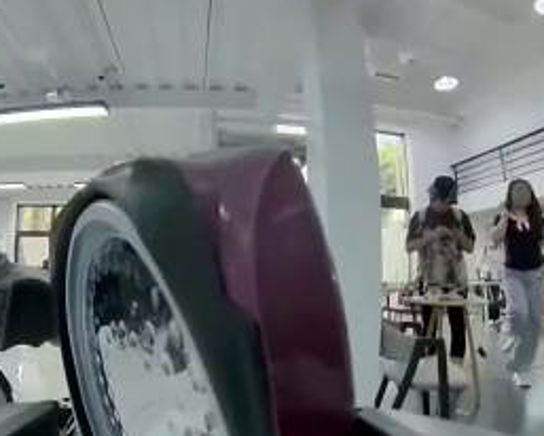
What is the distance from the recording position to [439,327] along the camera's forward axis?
86.64 inches

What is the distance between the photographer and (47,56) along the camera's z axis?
2.032m

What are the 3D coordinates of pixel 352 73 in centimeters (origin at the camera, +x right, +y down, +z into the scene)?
(36.8, -64.0, 139.0)

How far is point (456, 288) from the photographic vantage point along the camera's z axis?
2236 mm

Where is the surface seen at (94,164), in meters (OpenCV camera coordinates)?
(-2.574, -0.856, 4.198)

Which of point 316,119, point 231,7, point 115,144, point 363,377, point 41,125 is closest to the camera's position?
point 363,377

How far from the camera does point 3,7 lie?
1444mm

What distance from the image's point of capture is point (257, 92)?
285.0 centimetres

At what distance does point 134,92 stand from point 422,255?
2841mm

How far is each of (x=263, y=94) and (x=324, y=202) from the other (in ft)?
5.791

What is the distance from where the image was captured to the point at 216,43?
2.273 m

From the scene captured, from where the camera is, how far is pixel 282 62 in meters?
2.214

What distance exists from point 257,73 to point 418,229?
183.8 cm

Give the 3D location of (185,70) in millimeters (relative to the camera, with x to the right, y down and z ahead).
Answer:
(-703, -1285, 2575)

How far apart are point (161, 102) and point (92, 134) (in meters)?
1.490

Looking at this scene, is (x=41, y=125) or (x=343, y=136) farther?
(x=41, y=125)

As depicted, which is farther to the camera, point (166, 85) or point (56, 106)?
point (166, 85)

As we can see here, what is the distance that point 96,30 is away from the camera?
190.8 centimetres

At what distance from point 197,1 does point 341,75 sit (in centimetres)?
116.3

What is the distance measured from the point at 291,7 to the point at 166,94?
1459 mm

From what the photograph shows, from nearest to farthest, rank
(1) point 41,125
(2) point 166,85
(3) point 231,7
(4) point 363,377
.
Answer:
1. (4) point 363,377
2. (3) point 231,7
3. (2) point 166,85
4. (1) point 41,125

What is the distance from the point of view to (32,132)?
3.242m

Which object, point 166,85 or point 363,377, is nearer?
point 363,377
